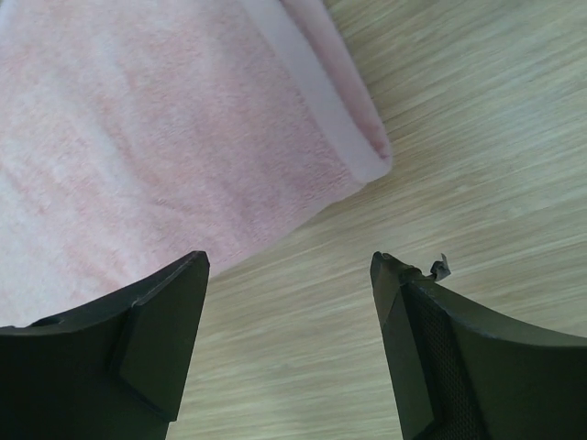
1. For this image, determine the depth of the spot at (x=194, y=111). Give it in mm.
I'd estimate 191mm.
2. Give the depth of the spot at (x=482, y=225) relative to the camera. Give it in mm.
Its depth is about 176mm.
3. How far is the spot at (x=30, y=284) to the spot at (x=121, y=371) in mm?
Around 267mm.
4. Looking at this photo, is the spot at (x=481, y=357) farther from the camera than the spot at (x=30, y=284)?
no
